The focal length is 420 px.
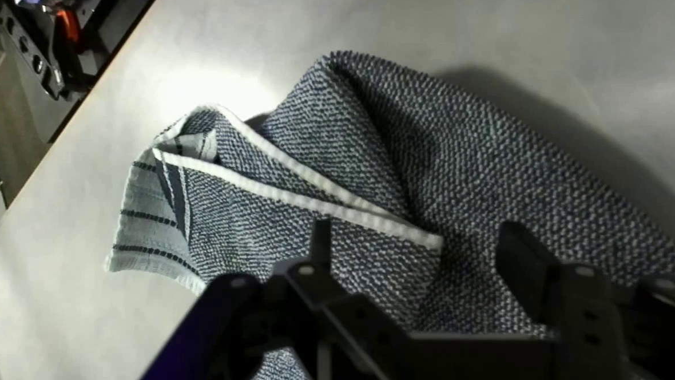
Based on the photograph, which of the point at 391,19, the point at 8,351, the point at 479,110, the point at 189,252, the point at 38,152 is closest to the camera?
the point at 479,110

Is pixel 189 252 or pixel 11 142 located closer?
pixel 189 252

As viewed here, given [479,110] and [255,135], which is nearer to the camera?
[479,110]

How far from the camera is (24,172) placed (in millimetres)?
2382

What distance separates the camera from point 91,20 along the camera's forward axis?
0.484m

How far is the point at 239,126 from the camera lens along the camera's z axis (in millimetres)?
275

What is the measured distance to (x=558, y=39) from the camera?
0.212 metres

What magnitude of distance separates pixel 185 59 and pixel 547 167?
307 millimetres

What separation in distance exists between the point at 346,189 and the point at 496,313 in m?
0.098

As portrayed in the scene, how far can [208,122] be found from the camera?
0.317 meters

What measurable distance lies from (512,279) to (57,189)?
1.777 feet

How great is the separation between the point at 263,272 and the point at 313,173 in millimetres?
70

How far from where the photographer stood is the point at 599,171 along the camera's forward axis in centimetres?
20.5

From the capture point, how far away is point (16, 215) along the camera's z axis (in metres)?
0.586

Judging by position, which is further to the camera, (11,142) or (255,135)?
(11,142)

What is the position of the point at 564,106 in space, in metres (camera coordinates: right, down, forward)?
(0.115, -0.042, 0.211)

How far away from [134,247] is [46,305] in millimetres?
334

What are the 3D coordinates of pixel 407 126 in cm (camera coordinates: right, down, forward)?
(3.7, -3.4, 22.4)

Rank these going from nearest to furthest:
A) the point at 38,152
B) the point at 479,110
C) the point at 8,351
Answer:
1. the point at 479,110
2. the point at 8,351
3. the point at 38,152

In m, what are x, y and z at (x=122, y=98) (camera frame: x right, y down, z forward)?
(-0.215, -0.091, 0.424)

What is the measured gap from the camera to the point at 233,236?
0.284 metres

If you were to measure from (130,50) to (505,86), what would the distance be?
0.355 m

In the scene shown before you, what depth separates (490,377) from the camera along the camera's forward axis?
3.28 inches
